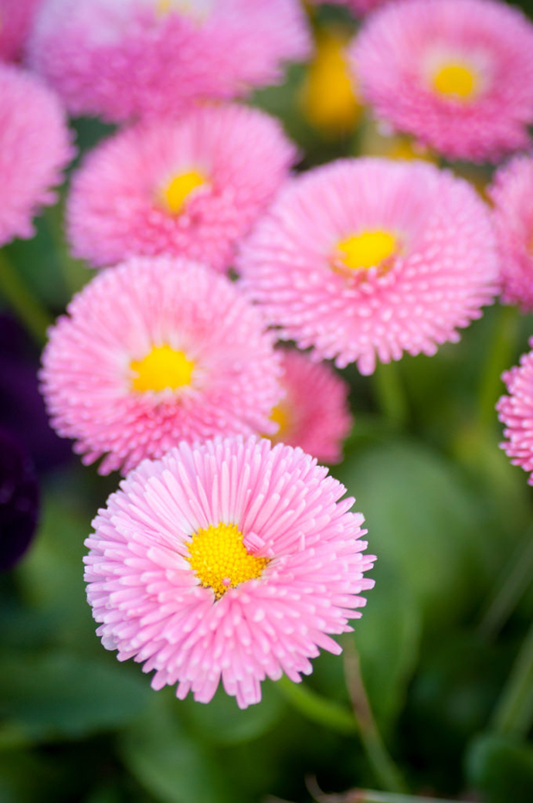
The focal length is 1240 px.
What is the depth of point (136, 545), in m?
0.154
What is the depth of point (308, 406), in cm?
23.0
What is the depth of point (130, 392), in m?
0.190
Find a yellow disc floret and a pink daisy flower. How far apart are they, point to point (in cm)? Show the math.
Yellow disc floret: pixel (222, 558), depth ≈ 16.1 cm
Pink daisy flower: pixel (227, 568), depth ≈ 16.1 cm
Difference in the image plane ≈ 0.1 cm
Depth difference = 16.1 - 16.1 = 0.0 cm
Total distance = √(difference in the image plane² + depth difference²) = √(0.1² + 0.0²) = 0.1 cm
